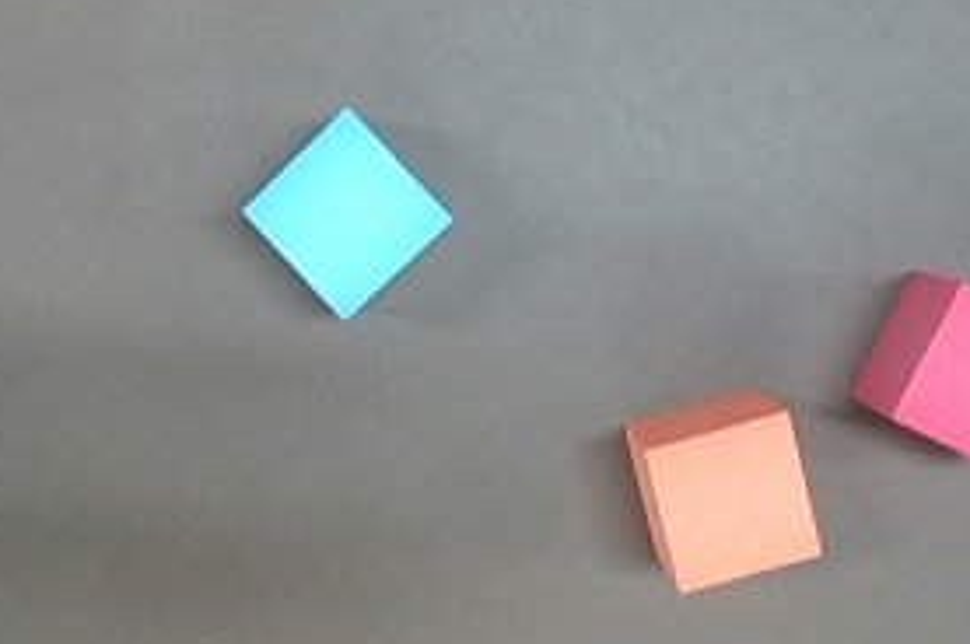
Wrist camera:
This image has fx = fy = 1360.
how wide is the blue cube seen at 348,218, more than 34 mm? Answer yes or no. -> Yes
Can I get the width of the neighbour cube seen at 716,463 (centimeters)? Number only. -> 7
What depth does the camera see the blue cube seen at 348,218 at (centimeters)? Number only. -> 53
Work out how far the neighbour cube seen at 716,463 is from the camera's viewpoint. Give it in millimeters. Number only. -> 544
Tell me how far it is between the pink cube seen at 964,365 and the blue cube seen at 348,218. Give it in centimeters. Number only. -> 25
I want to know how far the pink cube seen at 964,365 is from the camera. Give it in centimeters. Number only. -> 54
